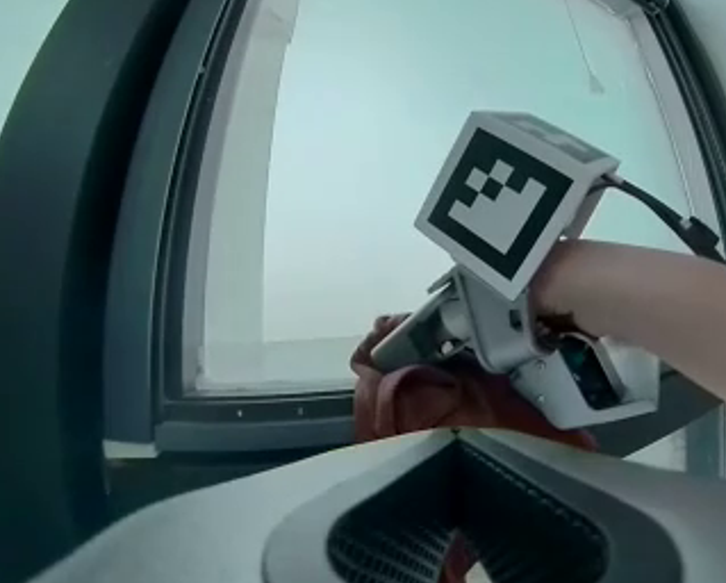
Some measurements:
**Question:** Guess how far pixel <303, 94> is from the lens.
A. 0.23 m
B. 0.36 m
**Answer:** B.

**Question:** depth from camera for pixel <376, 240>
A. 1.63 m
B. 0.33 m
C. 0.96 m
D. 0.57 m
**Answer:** B.

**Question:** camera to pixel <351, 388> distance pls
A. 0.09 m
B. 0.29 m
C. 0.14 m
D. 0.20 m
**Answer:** B.

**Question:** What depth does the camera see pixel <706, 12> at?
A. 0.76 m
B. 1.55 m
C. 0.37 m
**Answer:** C.

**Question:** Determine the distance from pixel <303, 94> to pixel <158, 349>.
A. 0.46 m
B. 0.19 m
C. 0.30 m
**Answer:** C.

